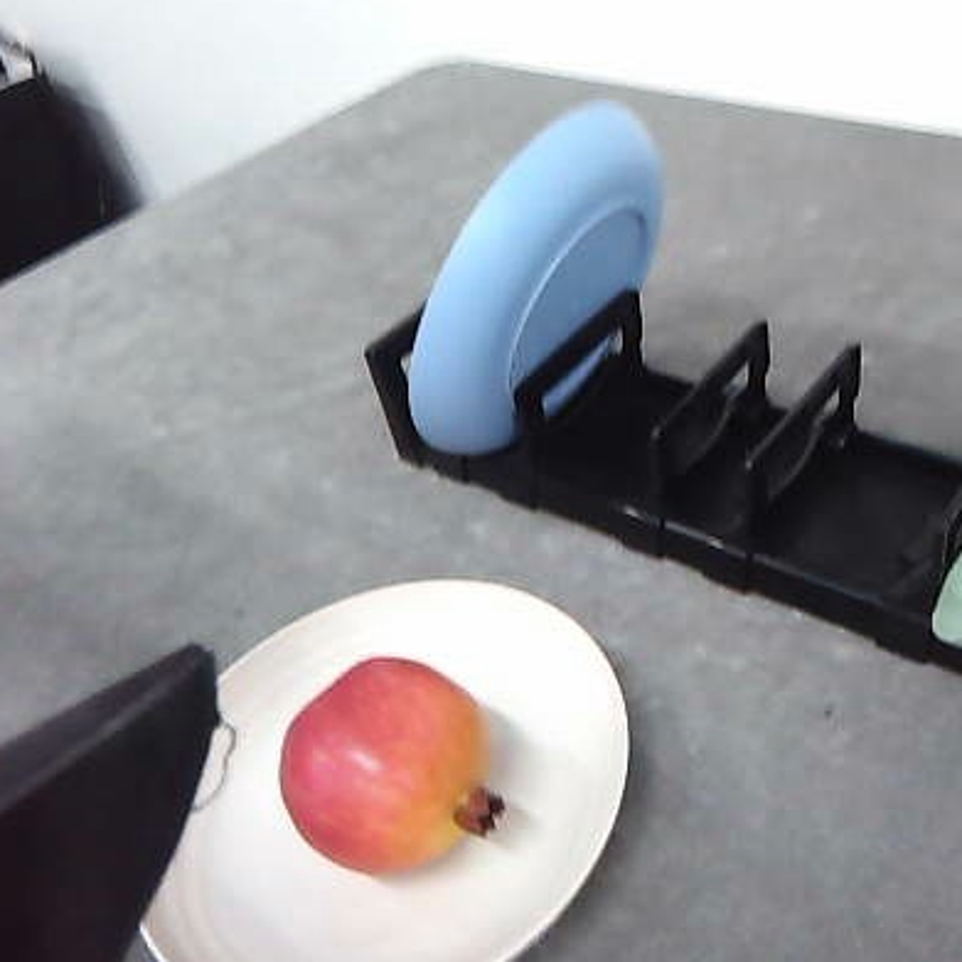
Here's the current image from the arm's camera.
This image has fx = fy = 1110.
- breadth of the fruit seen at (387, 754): 7.7 centimeters.
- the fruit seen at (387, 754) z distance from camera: 40.5 centimeters.
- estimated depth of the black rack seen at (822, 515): 55.5 centimeters.
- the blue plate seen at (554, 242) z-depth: 51.6 centimeters.
